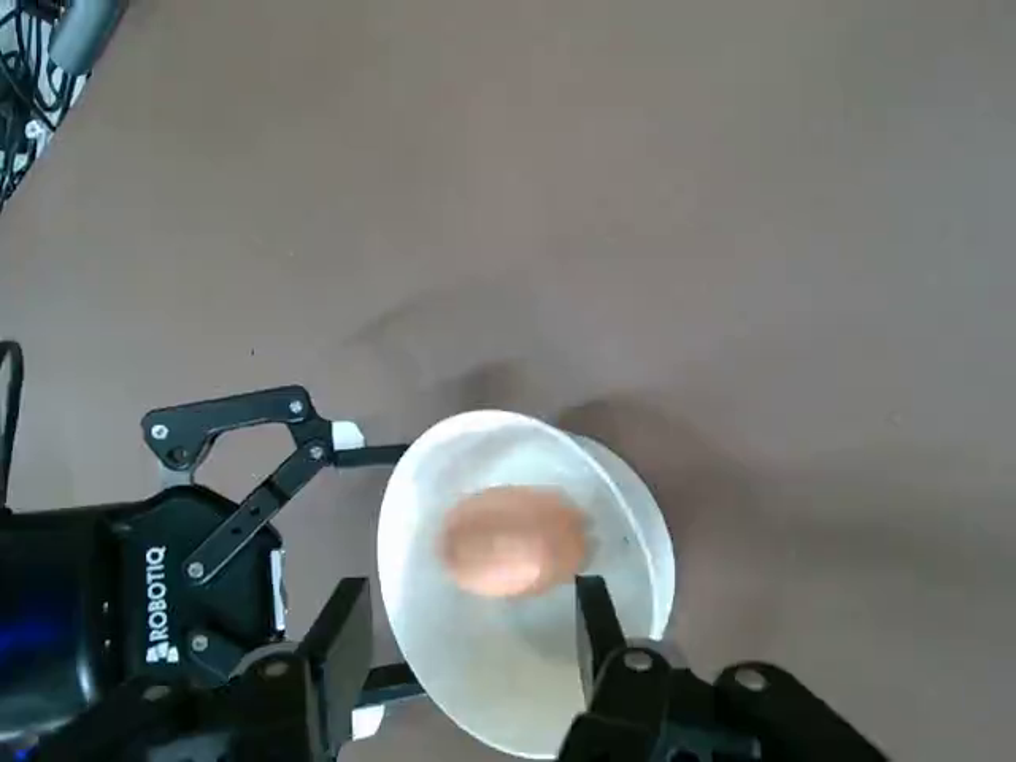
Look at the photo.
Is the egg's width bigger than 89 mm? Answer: No
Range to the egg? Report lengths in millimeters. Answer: 215 mm
